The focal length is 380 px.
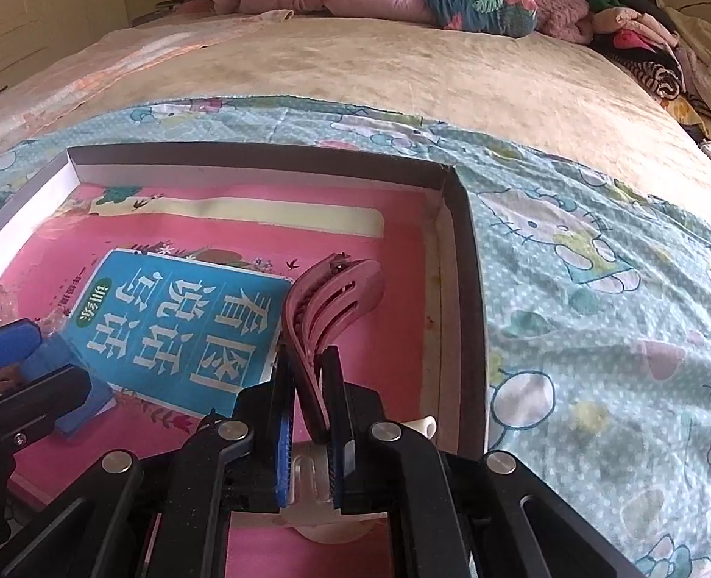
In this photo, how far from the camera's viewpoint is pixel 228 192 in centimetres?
23.3

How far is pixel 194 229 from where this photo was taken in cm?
21.3

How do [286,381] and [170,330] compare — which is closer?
[286,381]

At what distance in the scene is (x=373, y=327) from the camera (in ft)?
0.580

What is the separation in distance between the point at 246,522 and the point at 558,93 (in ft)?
2.117

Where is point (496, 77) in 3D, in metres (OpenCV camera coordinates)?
(0.226, -0.315, 0.477)

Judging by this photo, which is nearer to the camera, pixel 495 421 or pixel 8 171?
pixel 495 421

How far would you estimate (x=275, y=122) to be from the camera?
317mm

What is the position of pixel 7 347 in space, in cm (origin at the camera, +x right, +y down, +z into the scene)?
(-14.5, 2.8, 10.6)

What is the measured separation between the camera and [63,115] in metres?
0.398

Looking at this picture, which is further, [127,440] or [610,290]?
[610,290]

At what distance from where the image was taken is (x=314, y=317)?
13.9 centimetres

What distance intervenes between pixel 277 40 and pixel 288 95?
1.251 ft

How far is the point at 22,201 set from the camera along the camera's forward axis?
18.9 centimetres

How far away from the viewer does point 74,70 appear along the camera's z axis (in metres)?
0.677

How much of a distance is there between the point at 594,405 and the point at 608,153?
0.345 metres

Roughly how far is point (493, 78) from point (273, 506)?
22.93 inches

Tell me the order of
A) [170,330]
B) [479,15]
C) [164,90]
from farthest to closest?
[479,15], [164,90], [170,330]

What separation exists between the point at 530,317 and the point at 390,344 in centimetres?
7.8

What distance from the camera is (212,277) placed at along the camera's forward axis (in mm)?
187

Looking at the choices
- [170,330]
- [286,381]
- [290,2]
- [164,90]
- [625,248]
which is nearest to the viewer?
[286,381]

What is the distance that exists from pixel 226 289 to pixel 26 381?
112 millimetres

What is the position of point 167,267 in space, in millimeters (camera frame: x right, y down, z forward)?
(-103, -11, 189)
